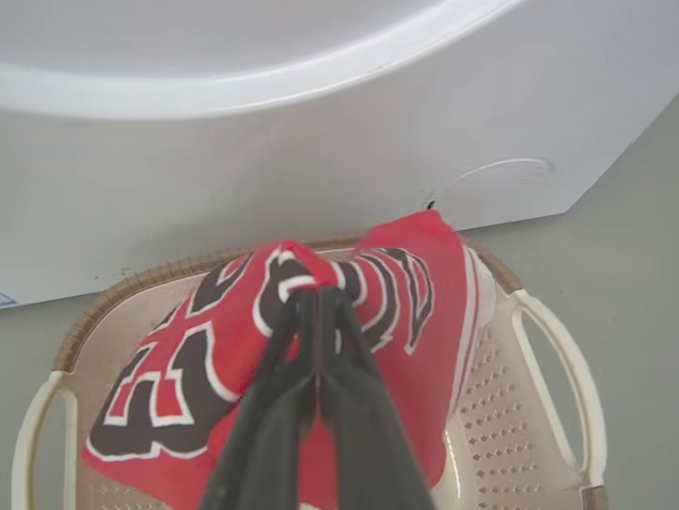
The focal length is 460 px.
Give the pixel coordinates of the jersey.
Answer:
(199, 360)

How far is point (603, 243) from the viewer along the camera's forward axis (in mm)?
495

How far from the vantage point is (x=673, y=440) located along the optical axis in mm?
405

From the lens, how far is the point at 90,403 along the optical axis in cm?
28.4

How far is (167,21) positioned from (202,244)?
18.4 cm

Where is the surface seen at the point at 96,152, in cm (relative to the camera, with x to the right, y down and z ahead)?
(-13.8, -5.8, 26.1)

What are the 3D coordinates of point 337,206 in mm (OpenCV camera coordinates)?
(-2, -36, 362)

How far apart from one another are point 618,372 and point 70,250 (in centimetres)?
48.3

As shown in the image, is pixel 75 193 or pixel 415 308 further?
pixel 75 193

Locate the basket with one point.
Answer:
[576,389]

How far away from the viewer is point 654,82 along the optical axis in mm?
303

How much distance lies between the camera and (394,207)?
38.2cm

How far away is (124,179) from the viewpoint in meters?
0.286

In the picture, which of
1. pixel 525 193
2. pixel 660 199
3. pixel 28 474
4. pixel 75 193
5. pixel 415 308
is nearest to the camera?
pixel 415 308

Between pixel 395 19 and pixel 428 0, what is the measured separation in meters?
0.018

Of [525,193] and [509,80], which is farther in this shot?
[525,193]

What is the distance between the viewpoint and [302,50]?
0.251 metres

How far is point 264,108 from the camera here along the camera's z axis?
0.850 feet

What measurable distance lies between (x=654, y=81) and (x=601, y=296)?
0.766 feet
